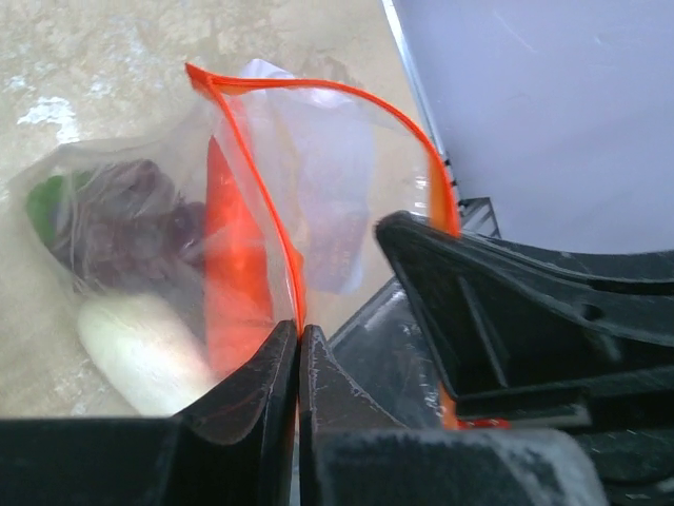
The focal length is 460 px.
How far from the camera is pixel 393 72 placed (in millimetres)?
499

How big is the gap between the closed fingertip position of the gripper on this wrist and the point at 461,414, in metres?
0.087

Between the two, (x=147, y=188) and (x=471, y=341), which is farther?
(x=147, y=188)

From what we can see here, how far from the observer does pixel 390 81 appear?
0.496 m

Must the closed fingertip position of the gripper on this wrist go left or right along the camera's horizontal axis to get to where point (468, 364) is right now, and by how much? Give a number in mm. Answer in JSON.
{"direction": "right", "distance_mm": 67}

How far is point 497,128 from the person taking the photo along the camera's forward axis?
1.805 ft

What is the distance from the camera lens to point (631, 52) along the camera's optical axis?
0.422 m

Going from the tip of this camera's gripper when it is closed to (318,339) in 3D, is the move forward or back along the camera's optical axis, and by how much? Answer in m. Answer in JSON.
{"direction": "back", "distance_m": 0.029}

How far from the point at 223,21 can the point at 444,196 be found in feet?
0.951

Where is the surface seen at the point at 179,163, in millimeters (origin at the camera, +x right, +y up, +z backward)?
(-113, 64, -322)

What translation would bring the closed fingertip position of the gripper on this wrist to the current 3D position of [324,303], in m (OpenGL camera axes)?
(-0.001, -0.025, -0.303)

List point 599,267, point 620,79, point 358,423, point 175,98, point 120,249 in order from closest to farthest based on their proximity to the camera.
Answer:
1. point 358,423
2. point 599,267
3. point 120,249
4. point 175,98
5. point 620,79

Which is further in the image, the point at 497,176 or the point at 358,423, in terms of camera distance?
the point at 497,176

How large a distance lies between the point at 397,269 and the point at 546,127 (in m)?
0.415

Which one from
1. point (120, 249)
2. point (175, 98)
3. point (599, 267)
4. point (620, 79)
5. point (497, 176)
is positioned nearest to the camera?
point (599, 267)

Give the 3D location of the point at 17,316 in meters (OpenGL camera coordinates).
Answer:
(-0.207, -0.041, -0.285)

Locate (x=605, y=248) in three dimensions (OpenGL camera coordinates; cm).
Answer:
(32.0, 0.5, -54.9)

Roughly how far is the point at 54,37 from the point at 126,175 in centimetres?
9.9

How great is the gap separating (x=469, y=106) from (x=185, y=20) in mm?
350

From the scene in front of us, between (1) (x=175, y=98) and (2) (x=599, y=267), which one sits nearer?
(2) (x=599, y=267)

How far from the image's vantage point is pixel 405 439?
0.033 m

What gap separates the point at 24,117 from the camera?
28.3cm

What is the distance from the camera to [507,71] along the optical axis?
50.5cm

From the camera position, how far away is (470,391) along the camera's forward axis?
0.626 ft

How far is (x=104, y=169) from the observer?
0.306m

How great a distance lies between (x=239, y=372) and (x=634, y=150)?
509 mm

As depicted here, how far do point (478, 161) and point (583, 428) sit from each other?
473 millimetres
